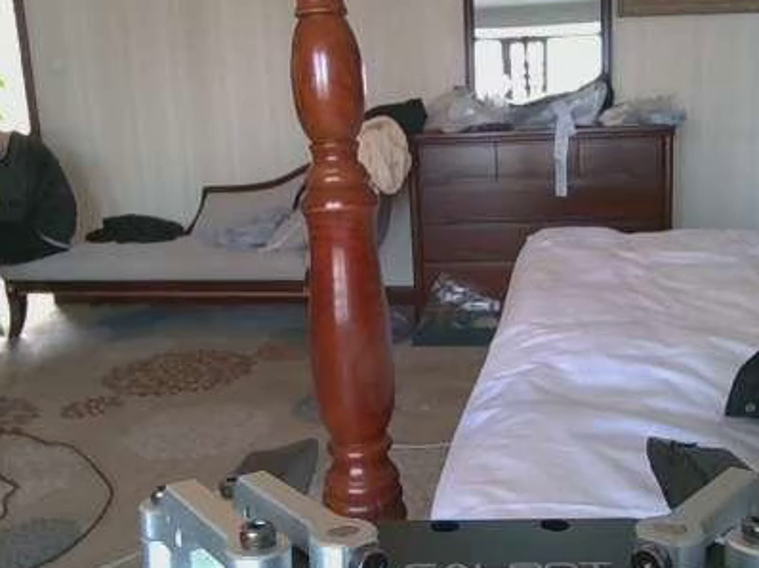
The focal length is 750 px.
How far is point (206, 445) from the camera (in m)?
2.270
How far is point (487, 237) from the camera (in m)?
3.428
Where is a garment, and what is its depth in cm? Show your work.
Position in the image: (31, 187)
Opposite edges: (15, 222), (41, 141)
Size in pixels = √((41 − 15)² + (222 − 141)²) = 85 px
True size ≈ 40.4 cm
Depth = focal length × true size ÷ size in pixels = 750 × 40.4 ÷ 85 = 356.5 cm
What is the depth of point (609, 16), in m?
3.590
